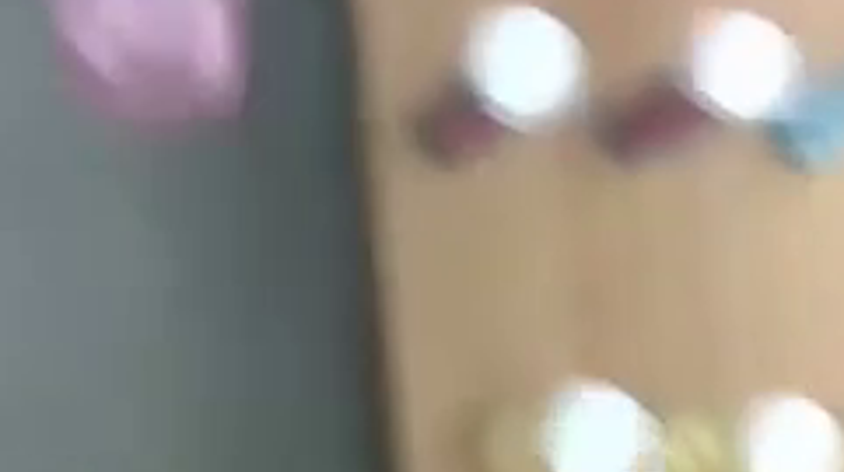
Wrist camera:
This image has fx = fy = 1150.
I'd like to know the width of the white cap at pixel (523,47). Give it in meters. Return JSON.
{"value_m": 0.029}
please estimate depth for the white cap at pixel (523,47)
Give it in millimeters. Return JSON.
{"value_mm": 268}
